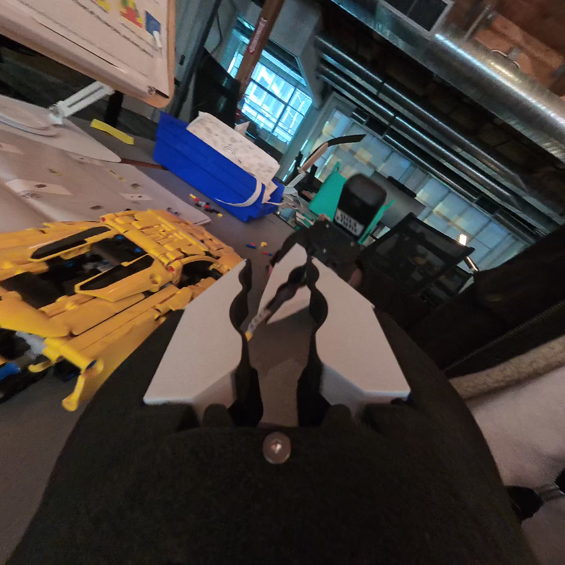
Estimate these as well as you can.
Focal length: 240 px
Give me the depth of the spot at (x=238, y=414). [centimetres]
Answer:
Estimated at 18.9 centimetres.
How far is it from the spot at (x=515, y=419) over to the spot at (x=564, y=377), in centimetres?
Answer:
Estimated: 5.3 centimetres.
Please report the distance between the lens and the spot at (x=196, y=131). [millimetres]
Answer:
The spot at (x=196, y=131) sits about 585 millimetres away.
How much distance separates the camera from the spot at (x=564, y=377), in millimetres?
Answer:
202 millimetres or so.
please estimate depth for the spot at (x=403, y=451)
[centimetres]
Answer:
Roughly 4.9 centimetres from the viewpoint.
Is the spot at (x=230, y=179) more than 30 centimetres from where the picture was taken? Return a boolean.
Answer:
True
